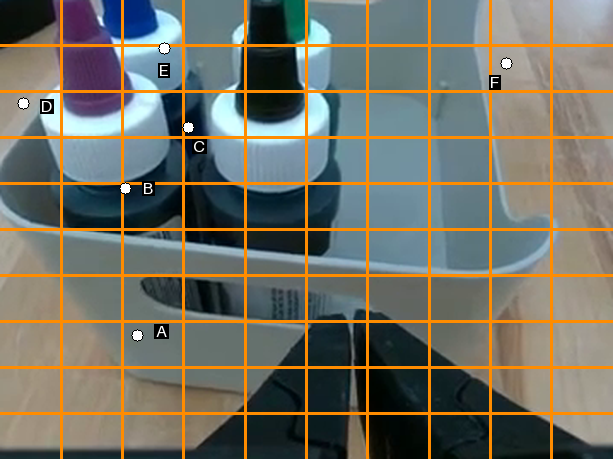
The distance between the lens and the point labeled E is 15.1cm.
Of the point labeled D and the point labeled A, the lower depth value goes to the point labeled A.
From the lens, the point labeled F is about 33.2cm away.
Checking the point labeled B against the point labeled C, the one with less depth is the point labeled B.
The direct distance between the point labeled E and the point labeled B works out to 4.2cm.
